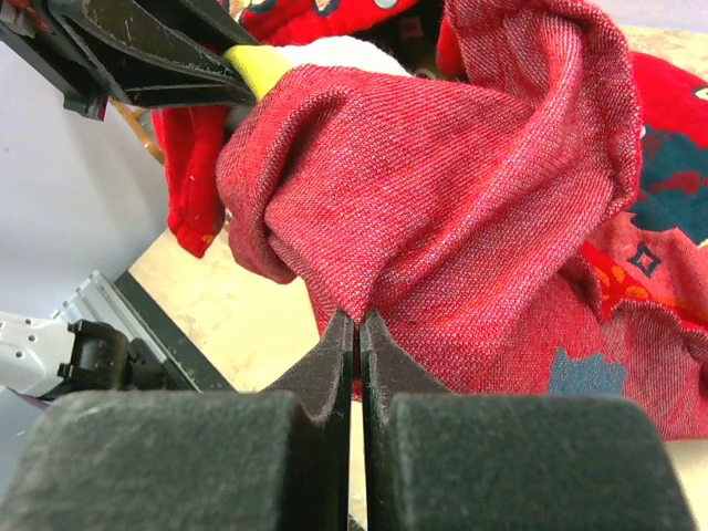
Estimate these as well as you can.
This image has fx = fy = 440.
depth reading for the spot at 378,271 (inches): 5.2
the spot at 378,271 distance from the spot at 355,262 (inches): 0.3
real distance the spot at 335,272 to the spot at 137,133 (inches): 21.7
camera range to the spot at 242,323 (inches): 22.6
